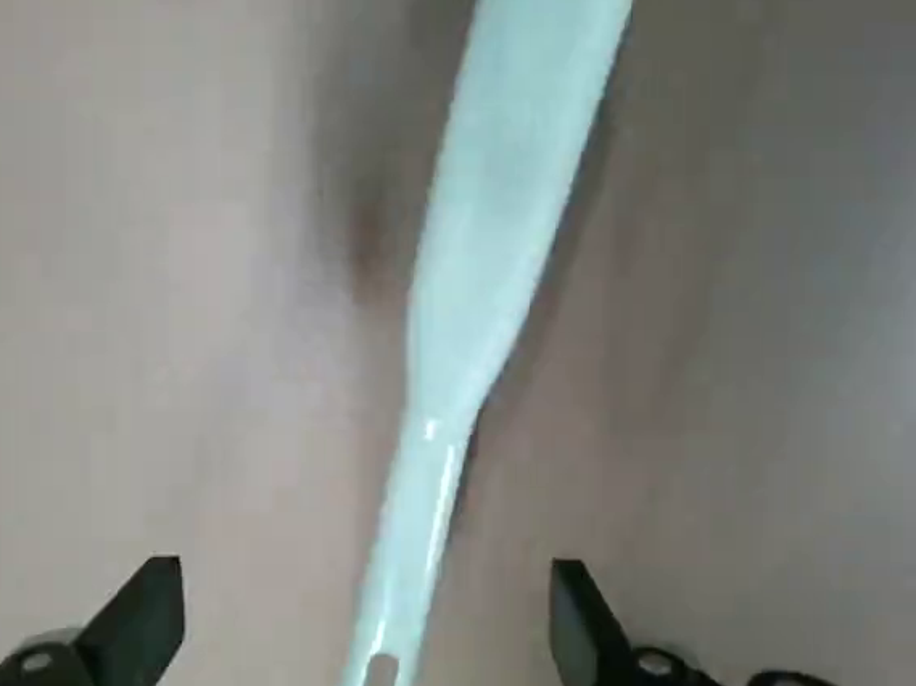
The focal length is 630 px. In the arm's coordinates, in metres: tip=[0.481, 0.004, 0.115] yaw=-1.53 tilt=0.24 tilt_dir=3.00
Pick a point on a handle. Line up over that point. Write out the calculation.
Handle: at (435, 454)
Spot straight below the gripper: (391, 443)
Gap right in the picture ≈ 0.015 m
Gap up in the picture ≈ 0.000 m
Picture right, in the arm's axes = (cos(yaw), sin(yaw)) = (cos(-1.53), sin(-1.53)) = (0.041, -0.999)
Picture up, in the arm's axes = (-sin(yaw), cos(yaw)) = (0.999, 0.041)
Move = gap right × picture right + gap up × picture up = 0.015 × (0.041, -0.999) + 0.000 × (0.999, 0.041) = (0.001, -0.015) m
Target = tip + move = (0.481, 0.004) + (0.001, -0.015) = (0.482, -0.011) m
Distance to move = √(0.001² + (-0.015)²) = 0.015 m
Lined up before the move (within 0.02 m)? 0.015 < 0.02, so yes
